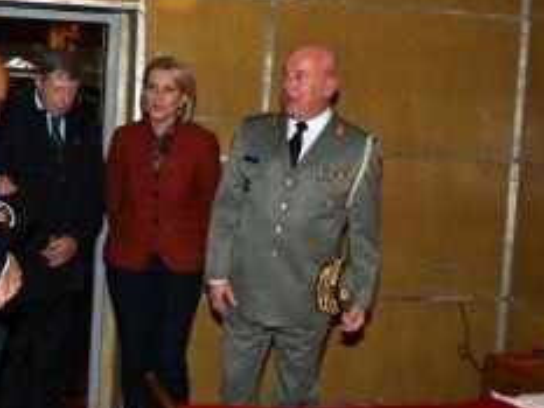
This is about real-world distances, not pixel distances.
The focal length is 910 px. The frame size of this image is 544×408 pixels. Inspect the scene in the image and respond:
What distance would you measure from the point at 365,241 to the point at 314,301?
12.8 inches

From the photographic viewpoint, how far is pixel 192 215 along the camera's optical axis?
13.5 ft

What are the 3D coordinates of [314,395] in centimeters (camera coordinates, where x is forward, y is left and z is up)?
(383, -18, -81)

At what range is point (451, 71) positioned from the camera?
16.7 feet

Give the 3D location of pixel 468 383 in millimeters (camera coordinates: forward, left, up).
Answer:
(5203, -1132, -1036)

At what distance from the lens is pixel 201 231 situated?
4.13m

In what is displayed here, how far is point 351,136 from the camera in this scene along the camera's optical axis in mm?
3770

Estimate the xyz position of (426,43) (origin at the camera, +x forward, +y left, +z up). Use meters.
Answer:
(5.04, -0.85, 0.89)

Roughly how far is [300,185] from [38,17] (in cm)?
191

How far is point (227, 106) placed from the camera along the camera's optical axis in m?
4.82

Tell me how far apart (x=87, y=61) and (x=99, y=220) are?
3002 mm

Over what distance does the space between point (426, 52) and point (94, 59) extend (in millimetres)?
2922

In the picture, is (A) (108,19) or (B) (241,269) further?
(A) (108,19)

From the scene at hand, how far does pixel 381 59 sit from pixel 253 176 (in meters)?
1.54

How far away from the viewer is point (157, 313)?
4.10 metres

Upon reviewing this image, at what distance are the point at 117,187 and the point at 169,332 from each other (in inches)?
27.7

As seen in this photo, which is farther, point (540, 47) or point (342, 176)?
point (540, 47)

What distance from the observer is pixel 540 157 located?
4.93 meters

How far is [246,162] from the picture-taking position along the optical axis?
12.5ft

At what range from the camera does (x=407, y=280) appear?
5097mm

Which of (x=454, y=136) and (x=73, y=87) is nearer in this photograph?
(x=73, y=87)
